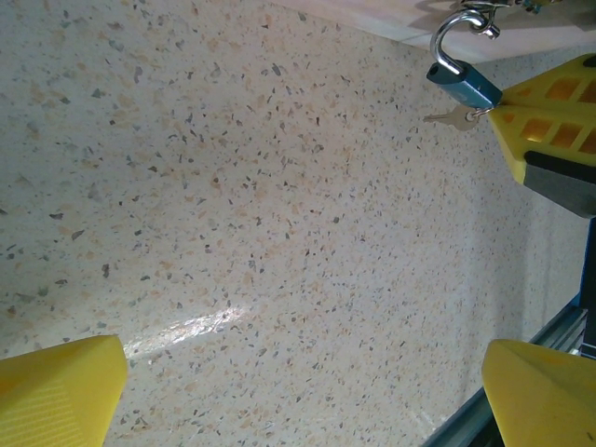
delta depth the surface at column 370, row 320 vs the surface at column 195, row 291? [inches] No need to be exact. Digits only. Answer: 3
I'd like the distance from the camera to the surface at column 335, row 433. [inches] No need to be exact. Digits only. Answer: 8
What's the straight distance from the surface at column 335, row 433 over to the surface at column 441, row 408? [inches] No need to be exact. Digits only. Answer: 5
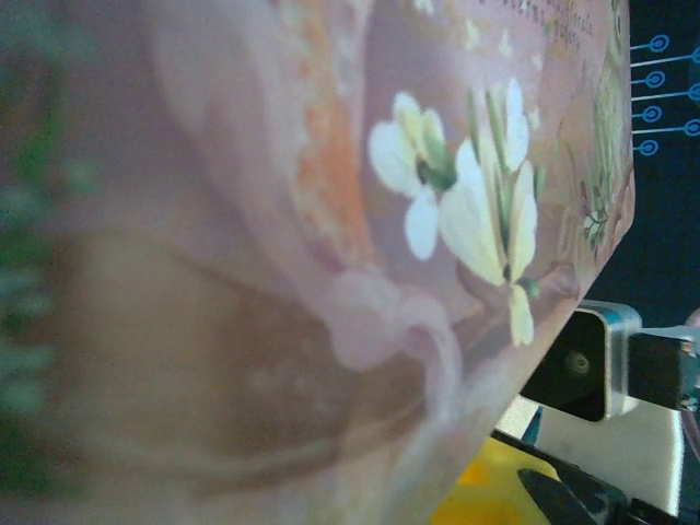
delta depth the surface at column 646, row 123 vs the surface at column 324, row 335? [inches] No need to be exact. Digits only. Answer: 17
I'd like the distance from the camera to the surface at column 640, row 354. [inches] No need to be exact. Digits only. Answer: 6
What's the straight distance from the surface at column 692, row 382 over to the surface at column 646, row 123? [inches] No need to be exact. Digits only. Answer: 18
